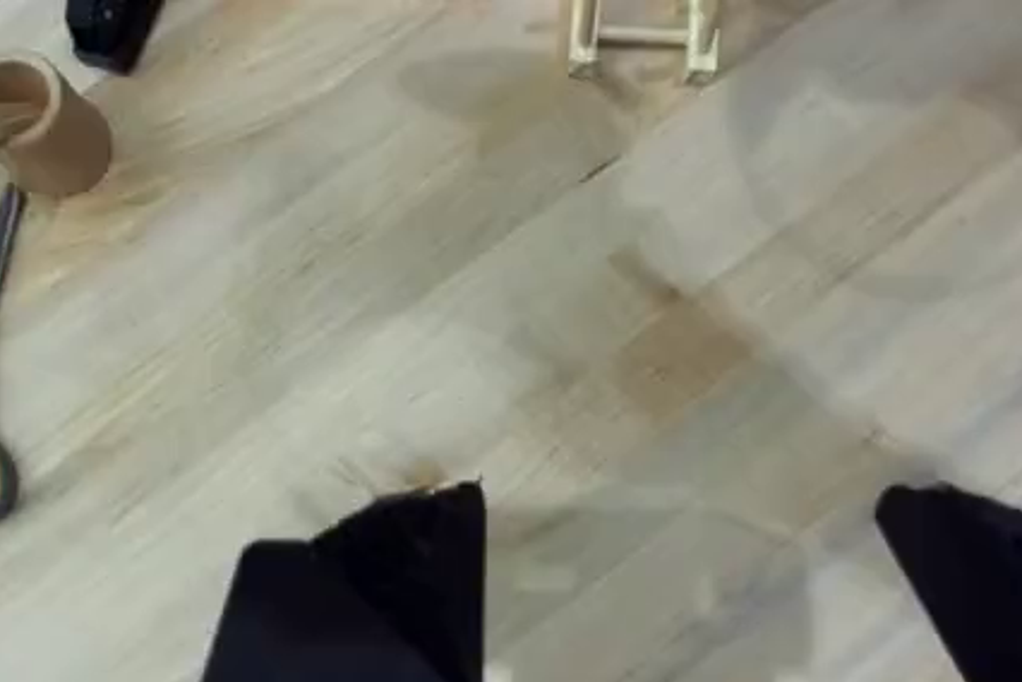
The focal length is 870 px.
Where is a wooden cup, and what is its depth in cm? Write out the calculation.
Position in the image: (56, 154)
Edge pixels: (3, 162), (72, 92)
Size in pixels = sqrt((72 - 3)^2 + (162 - 92)^2) = 98 px
True size: about 5.2 cm
Distance from the camera = focal length * true size / size in pixels = 870 * 5.2 / 98 = 46.2 cm
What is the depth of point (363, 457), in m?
0.48
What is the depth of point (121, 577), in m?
0.47
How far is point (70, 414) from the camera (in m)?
0.49
